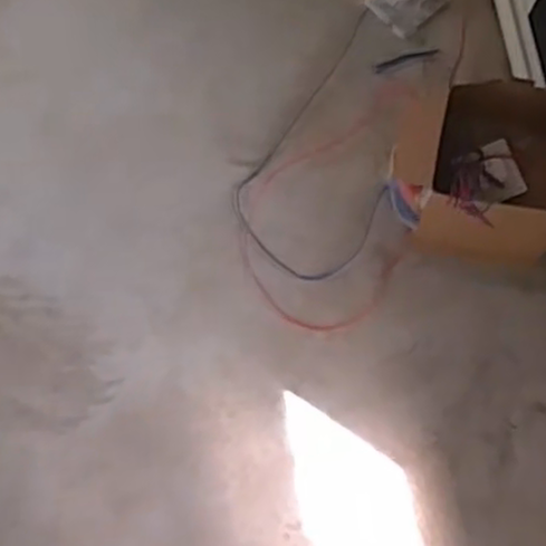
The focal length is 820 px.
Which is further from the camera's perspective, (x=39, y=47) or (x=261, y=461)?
(x=39, y=47)

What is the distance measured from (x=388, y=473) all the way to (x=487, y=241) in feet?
1.207

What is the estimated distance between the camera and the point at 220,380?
1.202m

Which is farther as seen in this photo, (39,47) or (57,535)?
(39,47)

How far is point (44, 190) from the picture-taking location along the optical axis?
1.283 metres

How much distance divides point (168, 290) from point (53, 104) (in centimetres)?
35.9

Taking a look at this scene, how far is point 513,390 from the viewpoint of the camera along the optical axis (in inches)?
46.69

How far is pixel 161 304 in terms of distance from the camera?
48.29 inches

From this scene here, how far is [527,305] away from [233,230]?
449 mm

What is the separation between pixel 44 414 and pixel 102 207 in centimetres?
33.0

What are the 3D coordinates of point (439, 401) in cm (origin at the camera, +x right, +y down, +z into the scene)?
(24.4, 19.0, 119.1)

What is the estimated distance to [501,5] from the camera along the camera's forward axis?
128.4cm

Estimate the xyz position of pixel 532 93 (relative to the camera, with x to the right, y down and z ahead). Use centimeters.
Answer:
(34.6, -23.8, 111.0)

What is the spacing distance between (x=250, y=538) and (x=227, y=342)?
0.939 feet

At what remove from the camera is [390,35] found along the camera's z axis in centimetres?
130.4

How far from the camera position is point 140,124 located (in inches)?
51.32

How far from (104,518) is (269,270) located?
434mm

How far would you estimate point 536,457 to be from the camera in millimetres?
1165

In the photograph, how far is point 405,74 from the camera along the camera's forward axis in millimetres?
1304

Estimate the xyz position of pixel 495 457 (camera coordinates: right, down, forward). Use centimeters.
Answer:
(32.2, 26.9, 117.1)
